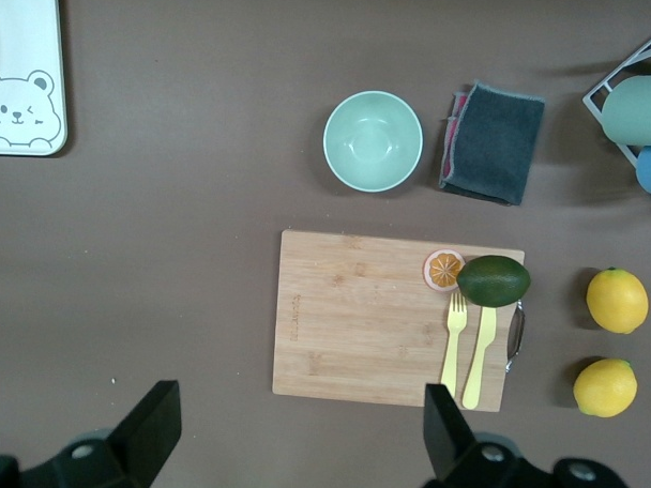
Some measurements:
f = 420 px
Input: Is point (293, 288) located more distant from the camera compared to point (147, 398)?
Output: yes
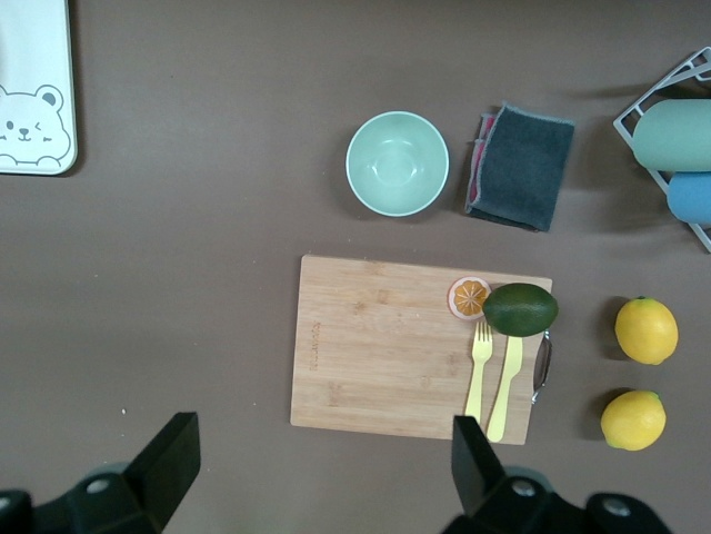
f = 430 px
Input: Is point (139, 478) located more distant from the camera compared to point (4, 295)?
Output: no
